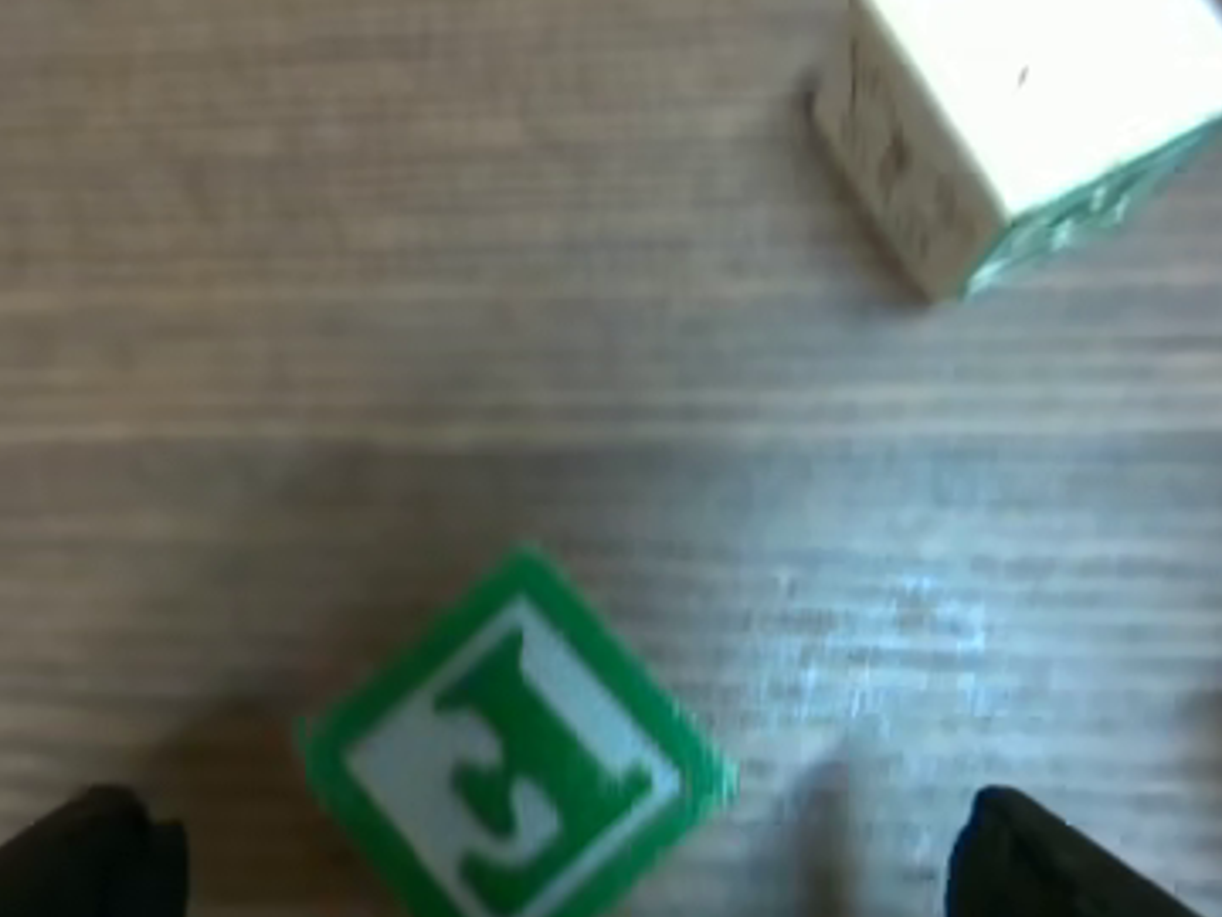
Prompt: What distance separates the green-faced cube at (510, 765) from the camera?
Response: about 10.1 cm

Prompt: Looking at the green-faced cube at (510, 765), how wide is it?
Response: about 3.0 cm

